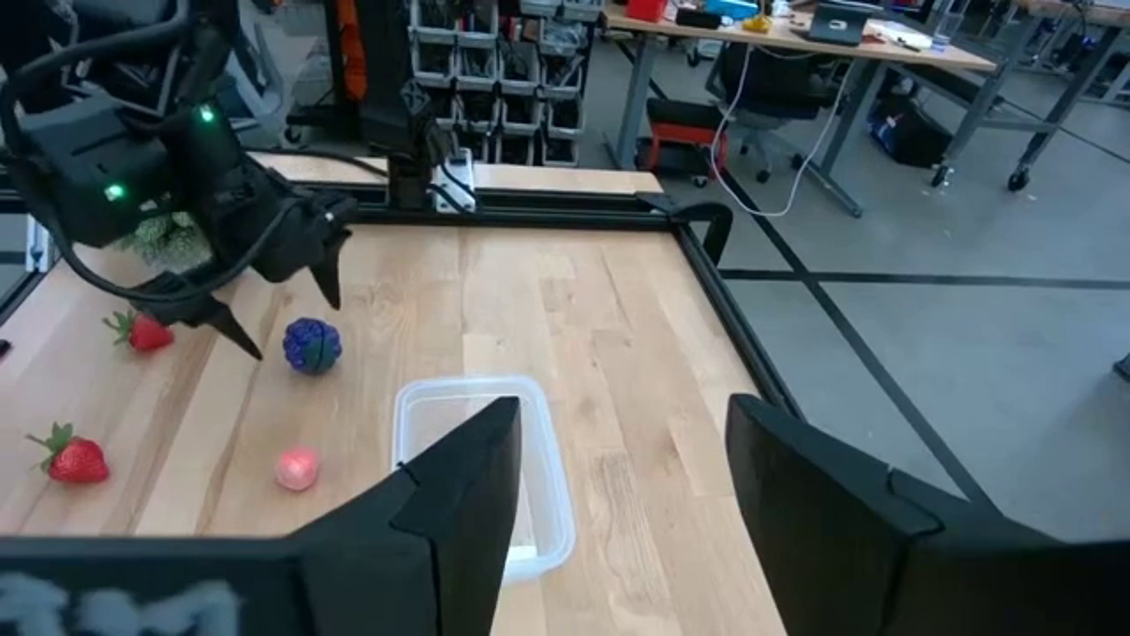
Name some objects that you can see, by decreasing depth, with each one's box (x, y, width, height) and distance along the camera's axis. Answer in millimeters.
1. wooden desk: [604, 4, 392, 213]; 2889 mm
2. black office chair: [706, 44, 127, 140]; 2823 mm
3. red stool: [646, 97, 81, 73]; 2738 mm
4. clear plastic container: [542, 136, 37, 32]; 2467 mm
5. clear plastic container: [501, 97, 41, 39]; 2401 mm
6. clear plastic container: [546, 99, 40, 41]; 2365 mm
7. clear plastic container: [498, 41, 42, 54]; 2302 mm
8. storage bin rack: [284, 0, 320, 166]; 2263 mm
9. clear plastic container: [457, 4, 43, 45]; 2220 mm
10. wooden desk: [0, 226, 784, 410]; 595 mm
11. clear plastic container: [392, 376, 184, 207]; 501 mm
12. pink ball: [275, 449, 45, 42]; 431 mm
13. red strawberry: [26, 422, 83, 62]; 410 mm

